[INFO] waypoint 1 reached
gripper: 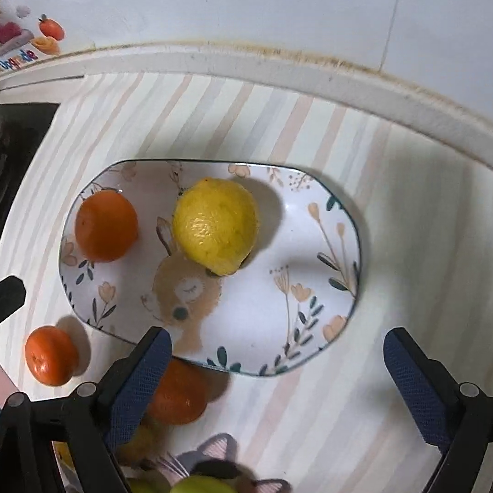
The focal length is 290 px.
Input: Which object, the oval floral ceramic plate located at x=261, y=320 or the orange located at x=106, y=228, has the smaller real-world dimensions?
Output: the orange
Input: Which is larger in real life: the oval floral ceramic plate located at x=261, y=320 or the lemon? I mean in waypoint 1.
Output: the oval floral ceramic plate
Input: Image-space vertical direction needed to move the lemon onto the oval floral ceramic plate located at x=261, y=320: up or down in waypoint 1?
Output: down
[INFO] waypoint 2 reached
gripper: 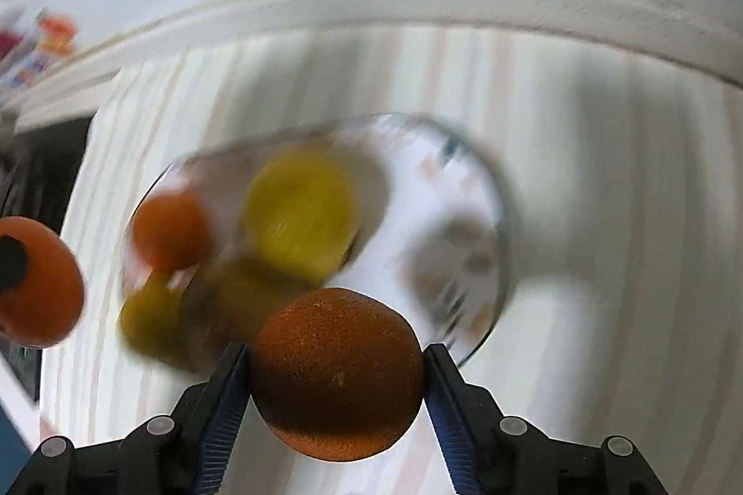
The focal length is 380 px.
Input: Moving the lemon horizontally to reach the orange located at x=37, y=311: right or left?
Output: left
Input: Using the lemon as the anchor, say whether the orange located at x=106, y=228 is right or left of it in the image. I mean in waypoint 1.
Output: left
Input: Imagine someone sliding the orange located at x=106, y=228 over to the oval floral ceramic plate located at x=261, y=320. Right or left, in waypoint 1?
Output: right
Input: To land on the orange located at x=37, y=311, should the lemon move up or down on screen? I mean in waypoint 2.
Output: down
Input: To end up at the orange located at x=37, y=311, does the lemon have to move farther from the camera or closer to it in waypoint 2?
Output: closer
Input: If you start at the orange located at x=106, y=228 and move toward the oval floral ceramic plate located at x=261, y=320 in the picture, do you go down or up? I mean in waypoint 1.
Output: down
